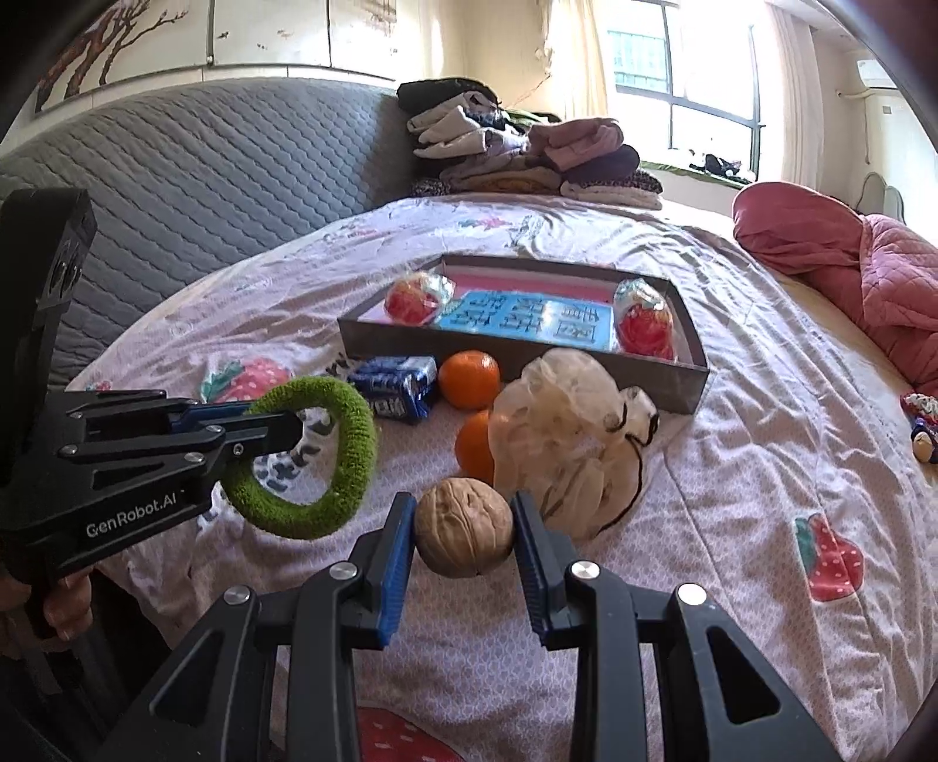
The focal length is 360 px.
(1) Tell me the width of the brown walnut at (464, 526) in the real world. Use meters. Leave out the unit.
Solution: 0.030
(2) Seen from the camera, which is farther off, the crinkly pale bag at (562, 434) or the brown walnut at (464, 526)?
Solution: crinkly pale bag
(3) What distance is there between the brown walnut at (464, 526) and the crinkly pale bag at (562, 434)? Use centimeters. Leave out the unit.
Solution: 7.4
